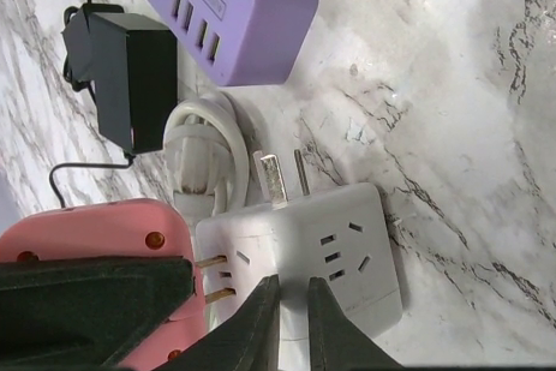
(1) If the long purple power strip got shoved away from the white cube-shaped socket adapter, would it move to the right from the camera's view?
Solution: No.
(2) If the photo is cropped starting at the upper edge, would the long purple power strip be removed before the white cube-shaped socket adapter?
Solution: Yes.
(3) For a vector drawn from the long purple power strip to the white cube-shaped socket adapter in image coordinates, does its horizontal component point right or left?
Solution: Right.
